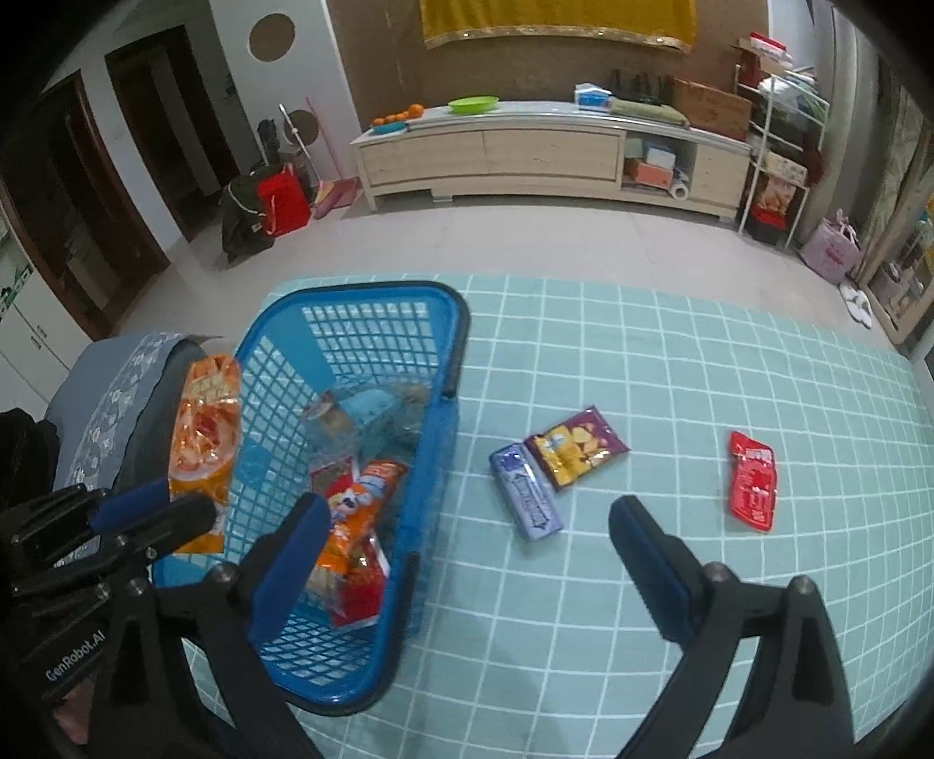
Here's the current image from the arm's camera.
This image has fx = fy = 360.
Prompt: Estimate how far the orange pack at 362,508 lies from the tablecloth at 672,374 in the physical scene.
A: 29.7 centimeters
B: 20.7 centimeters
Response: A

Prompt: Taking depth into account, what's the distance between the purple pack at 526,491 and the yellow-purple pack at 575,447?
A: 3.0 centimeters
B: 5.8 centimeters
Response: B

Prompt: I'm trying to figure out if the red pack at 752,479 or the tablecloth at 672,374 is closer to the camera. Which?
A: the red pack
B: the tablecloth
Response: A

